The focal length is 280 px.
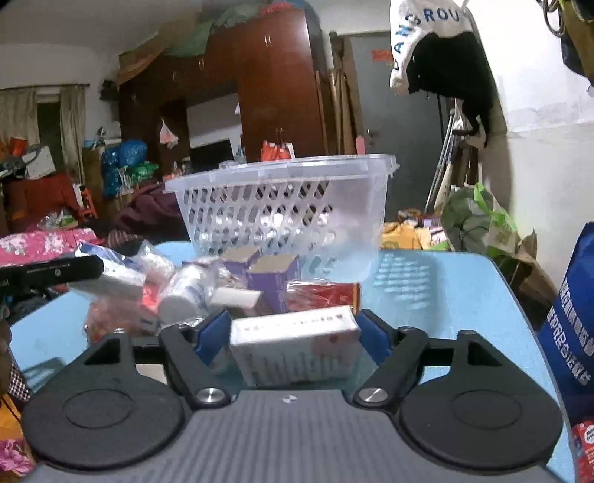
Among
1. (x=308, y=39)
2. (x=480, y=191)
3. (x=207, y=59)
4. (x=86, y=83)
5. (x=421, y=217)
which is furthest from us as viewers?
(x=86, y=83)

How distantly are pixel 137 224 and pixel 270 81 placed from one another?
6.272ft

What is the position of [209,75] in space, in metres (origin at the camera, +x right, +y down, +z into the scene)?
(-0.875, -1.785, 2.351)

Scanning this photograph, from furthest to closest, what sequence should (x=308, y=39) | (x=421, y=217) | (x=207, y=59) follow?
(x=207, y=59) → (x=308, y=39) → (x=421, y=217)

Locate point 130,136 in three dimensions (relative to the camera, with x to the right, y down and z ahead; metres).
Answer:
(-2.161, -1.469, 2.959)

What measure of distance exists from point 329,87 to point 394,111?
26.90 inches

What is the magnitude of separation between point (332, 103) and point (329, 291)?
2.688 metres

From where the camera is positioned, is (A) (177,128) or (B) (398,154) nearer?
(B) (398,154)

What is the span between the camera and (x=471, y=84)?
0.838 metres

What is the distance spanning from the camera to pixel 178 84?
249.2 cm

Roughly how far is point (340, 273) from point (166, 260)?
0.188m

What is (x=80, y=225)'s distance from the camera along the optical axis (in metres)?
2.196

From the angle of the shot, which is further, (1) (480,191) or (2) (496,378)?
(1) (480,191)

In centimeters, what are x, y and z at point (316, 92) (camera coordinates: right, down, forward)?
(19.0, -135.3, 212.9)

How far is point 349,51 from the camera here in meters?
2.228

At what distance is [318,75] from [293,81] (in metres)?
0.238

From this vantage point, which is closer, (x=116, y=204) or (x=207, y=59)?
(x=207, y=59)

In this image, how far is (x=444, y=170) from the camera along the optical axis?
158.1 cm

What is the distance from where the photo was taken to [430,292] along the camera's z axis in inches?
10.17

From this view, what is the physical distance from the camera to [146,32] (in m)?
2.517

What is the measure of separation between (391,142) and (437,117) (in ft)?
1.784

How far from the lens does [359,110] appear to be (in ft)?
7.759

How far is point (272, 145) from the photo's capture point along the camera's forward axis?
2379 millimetres
